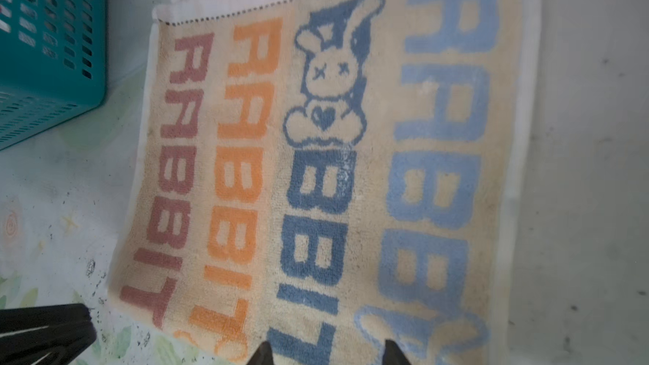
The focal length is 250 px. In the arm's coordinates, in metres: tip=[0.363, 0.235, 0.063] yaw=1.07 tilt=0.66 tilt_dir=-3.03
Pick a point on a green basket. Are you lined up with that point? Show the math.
Green basket: at (44, 19)
Where the gripper would land if lowered straight down: (361, 312)
Gap right in the image: about -0.244 m
Gap up in the image: about 0.203 m
Image right, in the arm's axes = (cos(yaw), sin(yaw)) = (cos(1.07), sin(1.07)) = (0.480, 0.877)
Image up, in the arm's axes = (-sin(yaw), cos(yaw)) = (-0.877, 0.480)
Move = gap right * image right + gap up * image up = -0.244 * (0.480, 0.877) + 0.203 * (-0.877, 0.480) = (-0.295, -0.117) m
Goal = tip + move = (0.363, 0.235) + (-0.295, -0.117) = (0.068, 0.118) m
Length of the move = sqrt((-0.295)^2 + (-0.117)^2) = 0.317 m
Lined up (within 0.02 m)? 0.317 >= 0.02, so no
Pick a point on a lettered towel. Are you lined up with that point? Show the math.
Lettered towel: at (321, 229)
Where the gripper would land if lowered straight down: (361, 312)
Gap right in the image: about -0.024 m
Gap up in the image: about 0.044 m
Image right, in the arm's axes = (cos(yaw), sin(yaw)) = (cos(1.07), sin(1.07)) = (0.480, 0.877)
Image up, in the arm's axes = (-sin(yaw), cos(yaw)) = (-0.877, 0.480)
Move = gap right * image right + gap up * image up = -0.024 * (0.480, 0.877) + 0.044 * (-0.877, 0.480) = (-0.050, 0.000) m
Goal = tip + move = (0.363, 0.235) + (-0.050, 0.000) = (0.313, 0.235) m
Length of the move = sqrt((-0.050)^2 + 0.000^2) = 0.050 m
Lined up (within 0.02 m)? 0.050 >= 0.02, so no
